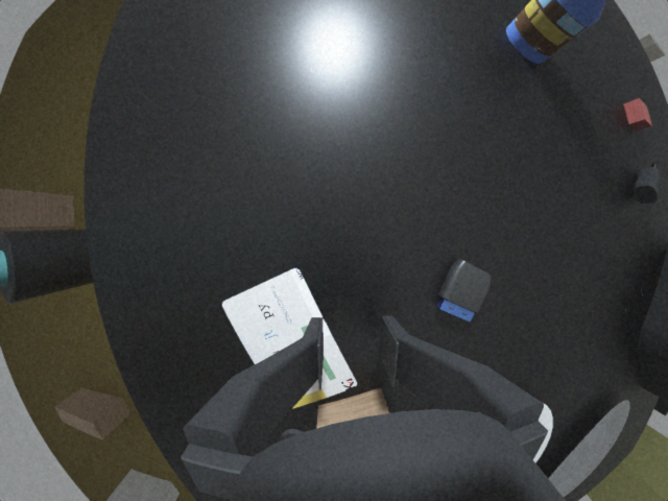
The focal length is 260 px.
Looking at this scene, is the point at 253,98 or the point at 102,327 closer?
the point at 253,98

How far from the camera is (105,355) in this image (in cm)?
104.5

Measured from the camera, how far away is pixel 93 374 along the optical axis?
105.5 cm

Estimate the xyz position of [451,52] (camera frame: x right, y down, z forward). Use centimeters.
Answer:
(8.6, -14.4, 13.7)

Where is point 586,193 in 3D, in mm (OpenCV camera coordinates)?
(219, -49, 145)

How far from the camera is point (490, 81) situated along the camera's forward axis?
0.455 ft

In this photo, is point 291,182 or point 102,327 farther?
point 102,327

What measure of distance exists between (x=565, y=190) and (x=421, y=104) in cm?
13.7

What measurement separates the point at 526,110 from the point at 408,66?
0.327 ft

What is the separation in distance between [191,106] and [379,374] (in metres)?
0.216

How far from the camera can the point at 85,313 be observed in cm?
102.6

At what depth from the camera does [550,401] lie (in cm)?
15.9

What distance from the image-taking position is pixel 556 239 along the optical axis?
0.147 meters

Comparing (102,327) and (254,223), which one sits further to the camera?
(102,327)

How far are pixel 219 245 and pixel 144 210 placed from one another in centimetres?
6.5

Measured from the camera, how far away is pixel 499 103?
0.140 meters

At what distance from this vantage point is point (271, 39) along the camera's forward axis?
13.5 centimetres

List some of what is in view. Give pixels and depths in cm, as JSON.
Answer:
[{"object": "plug", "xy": [463, 290], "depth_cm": 13.8}, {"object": "card", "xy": [284, 323], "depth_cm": 14.8}]
